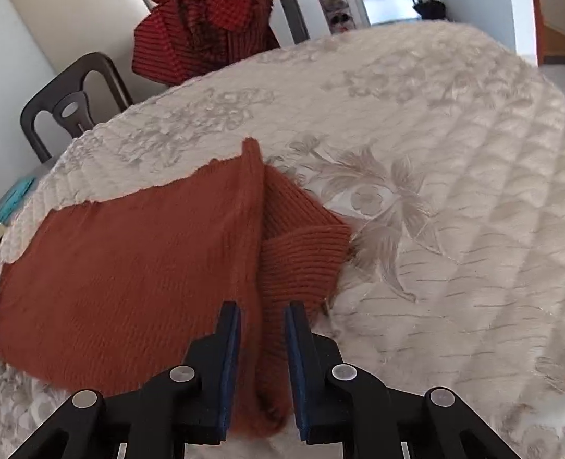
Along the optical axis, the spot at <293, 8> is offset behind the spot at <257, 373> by 52.7 cm.
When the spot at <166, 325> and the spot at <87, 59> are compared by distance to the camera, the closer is the spot at <166, 325>.
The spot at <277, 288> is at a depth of 14.7 cm.
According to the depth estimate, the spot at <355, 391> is 7.1 cm from the camera.
